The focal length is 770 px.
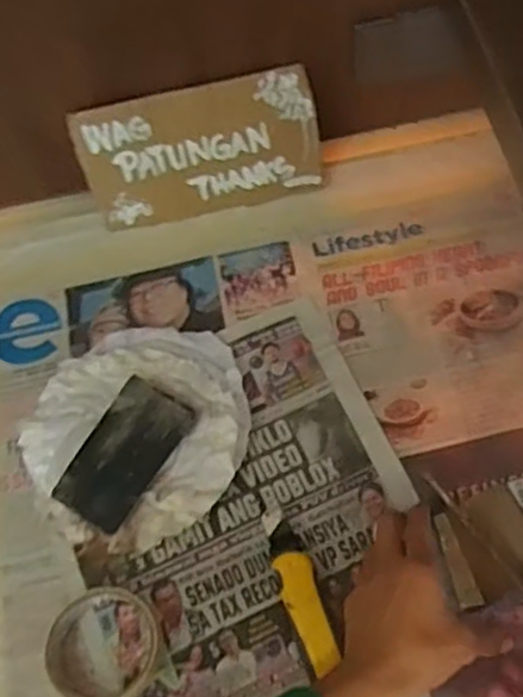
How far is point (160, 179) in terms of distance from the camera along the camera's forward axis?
0.753 metres

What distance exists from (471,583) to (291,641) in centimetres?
14.4

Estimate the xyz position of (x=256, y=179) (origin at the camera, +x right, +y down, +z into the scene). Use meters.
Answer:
(-0.004, -0.164, 0.758)

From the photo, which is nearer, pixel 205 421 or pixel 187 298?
pixel 205 421

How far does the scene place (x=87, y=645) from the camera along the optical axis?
0.596m

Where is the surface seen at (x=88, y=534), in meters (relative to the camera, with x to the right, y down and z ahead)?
(-0.137, 0.149, 0.626)

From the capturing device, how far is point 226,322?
708 millimetres

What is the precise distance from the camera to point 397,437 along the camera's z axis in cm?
64.3

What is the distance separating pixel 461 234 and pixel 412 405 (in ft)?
0.607

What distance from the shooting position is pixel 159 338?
2.288 ft

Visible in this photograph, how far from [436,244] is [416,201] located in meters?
0.051

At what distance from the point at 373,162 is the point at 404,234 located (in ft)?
0.274

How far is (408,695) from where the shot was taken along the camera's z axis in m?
0.469

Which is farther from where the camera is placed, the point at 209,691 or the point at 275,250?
the point at 275,250

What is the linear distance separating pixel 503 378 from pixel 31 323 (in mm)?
433

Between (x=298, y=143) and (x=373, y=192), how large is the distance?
8.6 cm

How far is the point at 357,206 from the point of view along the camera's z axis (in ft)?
2.460

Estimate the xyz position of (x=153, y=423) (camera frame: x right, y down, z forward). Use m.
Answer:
(-0.088, 0.062, 0.640)

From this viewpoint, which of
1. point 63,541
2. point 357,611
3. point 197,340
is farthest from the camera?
point 197,340

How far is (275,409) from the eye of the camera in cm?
66.8

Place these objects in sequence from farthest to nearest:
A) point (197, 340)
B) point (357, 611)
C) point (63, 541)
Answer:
point (197, 340)
point (63, 541)
point (357, 611)

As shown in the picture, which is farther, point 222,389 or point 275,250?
point 275,250

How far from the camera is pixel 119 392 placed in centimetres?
66.0
